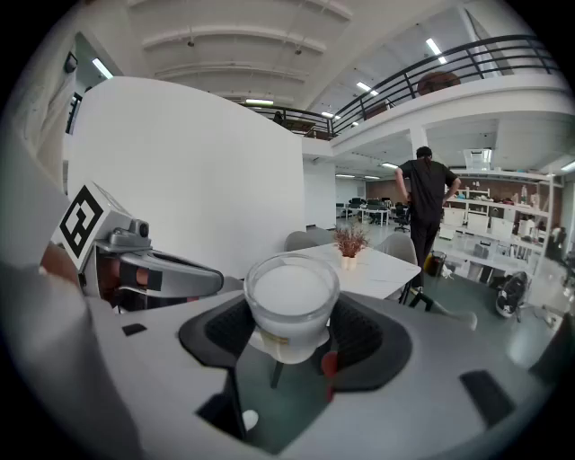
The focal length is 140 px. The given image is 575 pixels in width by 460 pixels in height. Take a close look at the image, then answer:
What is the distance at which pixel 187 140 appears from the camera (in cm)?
114.7

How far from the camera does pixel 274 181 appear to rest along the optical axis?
1.66 m

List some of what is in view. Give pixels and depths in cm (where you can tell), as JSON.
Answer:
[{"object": "white cup", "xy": [292, 301]}, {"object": "dried reddish plant", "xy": [349, 243], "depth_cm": 67.8}]

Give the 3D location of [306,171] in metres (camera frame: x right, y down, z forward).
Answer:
(0.630, -2.082, 4.761)

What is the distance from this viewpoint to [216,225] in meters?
1.47

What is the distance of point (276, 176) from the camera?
165.5 centimetres

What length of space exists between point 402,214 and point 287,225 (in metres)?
5.19

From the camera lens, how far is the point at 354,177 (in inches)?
215.20

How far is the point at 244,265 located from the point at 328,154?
364.8 centimetres

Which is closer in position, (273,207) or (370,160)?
(273,207)

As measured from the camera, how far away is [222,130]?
129.3 cm

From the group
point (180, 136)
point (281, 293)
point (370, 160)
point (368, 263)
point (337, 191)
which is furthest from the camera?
point (337, 191)

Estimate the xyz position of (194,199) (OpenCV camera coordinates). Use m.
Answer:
(-1.064, -0.310, 1.321)

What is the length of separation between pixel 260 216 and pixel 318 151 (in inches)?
116.34

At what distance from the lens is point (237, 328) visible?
6.8cm

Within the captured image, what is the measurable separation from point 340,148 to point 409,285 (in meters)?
3.64

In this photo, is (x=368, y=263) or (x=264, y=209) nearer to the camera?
(x=368, y=263)

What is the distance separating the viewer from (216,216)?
57.45 inches
